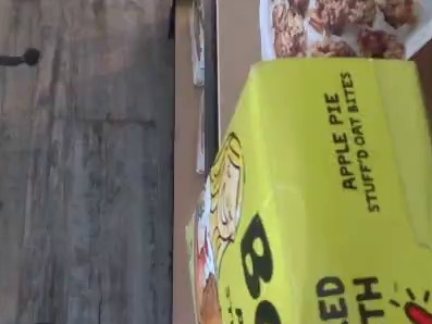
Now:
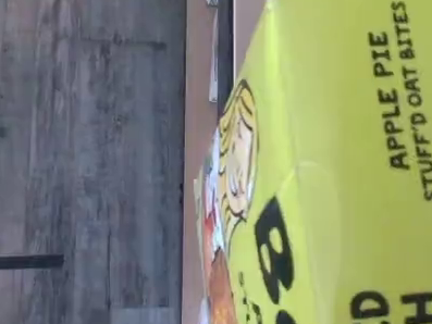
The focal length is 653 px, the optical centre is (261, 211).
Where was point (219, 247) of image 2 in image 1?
[210, 273]
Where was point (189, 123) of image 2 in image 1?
[178, 194]
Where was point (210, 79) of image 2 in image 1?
[197, 152]
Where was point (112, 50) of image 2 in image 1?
[105, 129]
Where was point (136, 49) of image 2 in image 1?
[127, 127]
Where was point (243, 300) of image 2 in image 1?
[228, 310]
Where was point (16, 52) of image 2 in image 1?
[14, 131]
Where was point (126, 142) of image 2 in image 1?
[117, 214]
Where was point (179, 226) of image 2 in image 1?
[168, 293]
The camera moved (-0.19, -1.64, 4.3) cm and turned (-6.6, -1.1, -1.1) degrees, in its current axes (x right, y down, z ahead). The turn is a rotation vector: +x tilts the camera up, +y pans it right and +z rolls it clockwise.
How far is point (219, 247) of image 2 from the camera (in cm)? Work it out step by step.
In image 1: (210, 273)
Lens distortion: small
Without the rotation = (210, 273) rotated by (6.6, 1.1, 1.1) degrees = (222, 197)
Parallax in y = 197 - 247 = -50 px
Pixels from centre = 197 - 211 = -14 px
Depth = (focal length * move down - pixels from centre * move ahead) / parallax = (653 * (-1.64) - (-14) * 4.3) / (-50) = (-1070.92 - (-60.2)) / (-50) = -1010.72 / (-50) = 20.2 cm
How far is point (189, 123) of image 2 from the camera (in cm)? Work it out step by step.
In image 1: (178, 194)
Lens distortion: small
Without the rotation = (178, 194) rotated by (6.6, 1.1, 1.1) degrees = (191, 117)
Parallax in y = 117 - 123 = -6 px, too small to triangulate
Estimated depth ~ 97.7 cm
